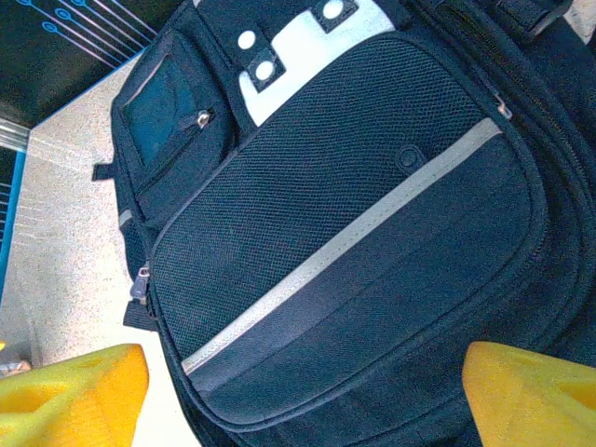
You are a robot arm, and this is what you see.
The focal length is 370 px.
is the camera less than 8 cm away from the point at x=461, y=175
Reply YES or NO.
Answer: NO.
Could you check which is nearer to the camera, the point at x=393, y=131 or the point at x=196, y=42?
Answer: The point at x=393, y=131 sits closer.
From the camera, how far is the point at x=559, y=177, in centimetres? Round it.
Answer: Approximately 16 cm.
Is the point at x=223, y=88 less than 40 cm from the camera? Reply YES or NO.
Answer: YES.
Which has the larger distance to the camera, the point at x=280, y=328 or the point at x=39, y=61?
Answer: The point at x=39, y=61, it's more distant.
